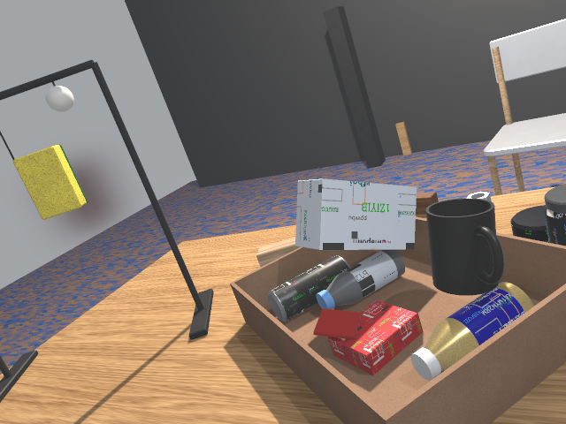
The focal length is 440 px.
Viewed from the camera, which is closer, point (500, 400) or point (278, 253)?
point (500, 400)

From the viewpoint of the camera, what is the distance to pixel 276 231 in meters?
1.114

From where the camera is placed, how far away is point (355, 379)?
20.02 inches

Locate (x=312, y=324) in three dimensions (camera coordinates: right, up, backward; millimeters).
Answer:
(44, -166, -648)

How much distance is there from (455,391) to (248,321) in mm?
381

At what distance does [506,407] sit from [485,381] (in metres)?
0.045

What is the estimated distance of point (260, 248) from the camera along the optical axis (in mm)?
909

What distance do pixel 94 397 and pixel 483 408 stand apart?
1.793ft

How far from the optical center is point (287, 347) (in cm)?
53.6

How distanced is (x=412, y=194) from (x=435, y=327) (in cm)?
24.8

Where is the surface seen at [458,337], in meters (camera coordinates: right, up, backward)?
(0.179, -0.129, -0.450)

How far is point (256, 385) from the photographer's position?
563 millimetres

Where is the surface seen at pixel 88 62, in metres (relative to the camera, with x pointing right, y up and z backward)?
(-0.298, 0.230, -0.675)

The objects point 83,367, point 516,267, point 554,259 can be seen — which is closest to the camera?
point 554,259

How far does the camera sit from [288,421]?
48.5 centimetres

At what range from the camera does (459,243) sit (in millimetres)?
479

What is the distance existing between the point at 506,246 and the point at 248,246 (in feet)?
2.092

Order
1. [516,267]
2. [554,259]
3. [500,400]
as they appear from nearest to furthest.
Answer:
[500,400] → [554,259] → [516,267]

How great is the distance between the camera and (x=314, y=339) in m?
0.611

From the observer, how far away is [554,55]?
1.866 m

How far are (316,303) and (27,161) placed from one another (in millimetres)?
514

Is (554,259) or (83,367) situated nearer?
(554,259)

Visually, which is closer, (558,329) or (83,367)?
(558,329)
